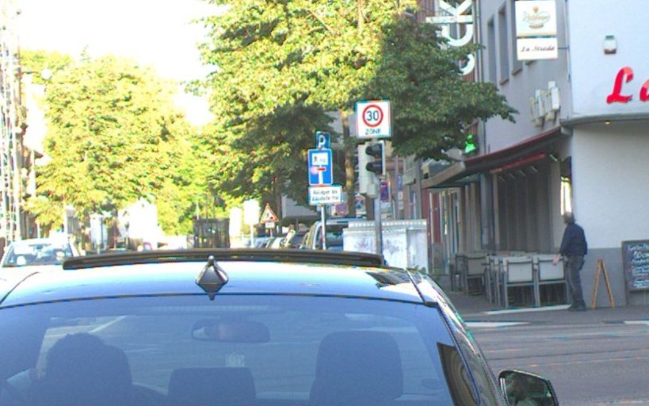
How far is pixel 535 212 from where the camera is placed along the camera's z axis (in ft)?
198

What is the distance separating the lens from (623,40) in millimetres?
46763

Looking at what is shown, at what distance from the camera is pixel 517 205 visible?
64.9 m

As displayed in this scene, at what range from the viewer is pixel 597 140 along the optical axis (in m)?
46.8

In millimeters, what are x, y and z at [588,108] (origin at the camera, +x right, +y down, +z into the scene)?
(4673, -1667, 48142)

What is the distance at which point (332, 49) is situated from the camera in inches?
2020

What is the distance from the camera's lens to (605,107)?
153 ft

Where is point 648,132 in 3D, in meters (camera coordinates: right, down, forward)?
(5.58, -1.21, 46.74)

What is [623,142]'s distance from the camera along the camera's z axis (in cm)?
4676

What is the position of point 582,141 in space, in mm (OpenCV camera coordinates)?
(4685, -1108, 49368)

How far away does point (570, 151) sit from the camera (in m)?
50.8

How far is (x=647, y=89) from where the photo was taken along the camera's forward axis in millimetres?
46651
